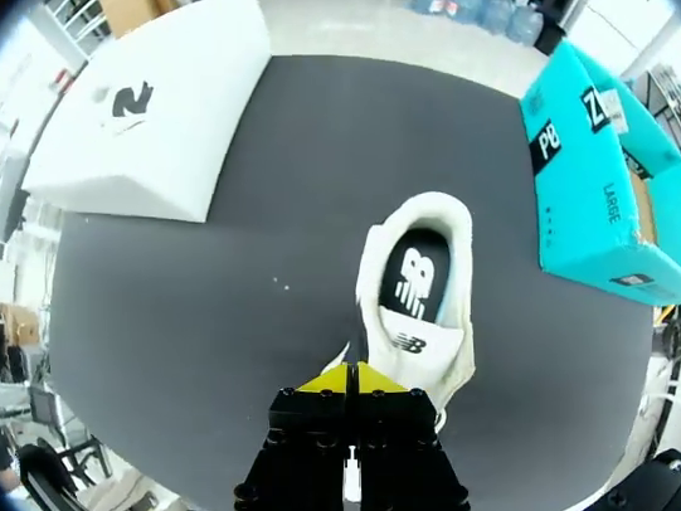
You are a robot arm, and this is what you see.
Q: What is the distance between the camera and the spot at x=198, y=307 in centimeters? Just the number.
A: 26.8
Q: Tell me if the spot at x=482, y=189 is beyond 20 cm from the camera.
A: yes
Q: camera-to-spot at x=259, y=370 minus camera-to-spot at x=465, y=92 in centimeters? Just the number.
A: -6.4
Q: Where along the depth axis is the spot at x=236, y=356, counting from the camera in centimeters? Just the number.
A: 25.6
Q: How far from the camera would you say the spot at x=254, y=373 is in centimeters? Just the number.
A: 25.1
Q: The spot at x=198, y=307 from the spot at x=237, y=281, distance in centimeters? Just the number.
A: 5.9
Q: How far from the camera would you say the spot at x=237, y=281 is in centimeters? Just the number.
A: 27.2
